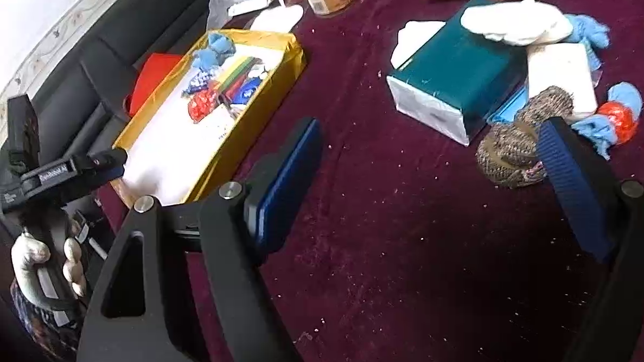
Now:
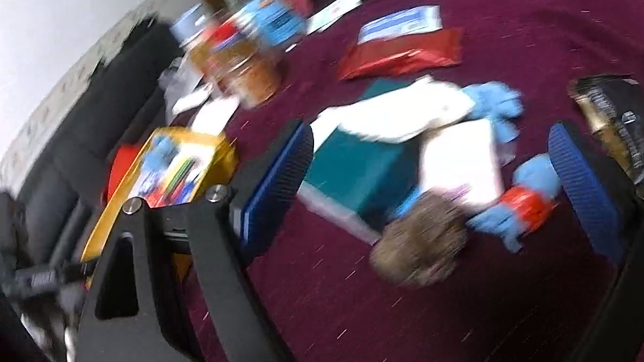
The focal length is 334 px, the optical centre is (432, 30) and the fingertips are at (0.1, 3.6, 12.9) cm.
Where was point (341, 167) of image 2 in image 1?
[452, 66]
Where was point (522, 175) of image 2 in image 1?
[614, 94]
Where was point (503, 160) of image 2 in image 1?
[594, 82]
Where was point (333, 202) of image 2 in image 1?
[436, 101]
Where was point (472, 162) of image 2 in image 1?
[572, 77]
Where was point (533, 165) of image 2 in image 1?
[622, 88]
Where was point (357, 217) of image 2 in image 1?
[459, 117]
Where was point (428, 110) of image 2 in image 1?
[540, 23]
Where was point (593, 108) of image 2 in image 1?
out of view
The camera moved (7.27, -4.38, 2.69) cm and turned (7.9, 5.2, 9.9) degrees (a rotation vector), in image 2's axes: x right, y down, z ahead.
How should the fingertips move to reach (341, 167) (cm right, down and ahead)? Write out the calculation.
Match in image 1: (452, 66)
Lens distortion: too large to triangulate
Estimated depth ≈ 25.6 cm
Right of the camera ≈ -7.6 cm
Down from the camera ≈ 11.5 cm
From the fingertips = (right, down, depth) - fingertips = (-7.6, 11.5, 25.6) - (0.1, 3.6, 12.9) = (-7.7, 7.9, 12.7) cm
Between the fingers? no
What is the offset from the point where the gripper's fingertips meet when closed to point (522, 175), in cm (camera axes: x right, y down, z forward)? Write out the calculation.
Match in image 1: (614, 94)
Lens distortion: too large to triangulate
Estimated depth ≈ 22.4 cm
Right of the camera ≈ 6.6 cm
Down from the camera ≈ 10.7 cm
From the fingertips = (right, down, depth) - fingertips = (6.6, 10.7, 22.4) - (0.1, 3.6, 12.9) = (6.5, 7.1, 9.5) cm
Between the fingers? no
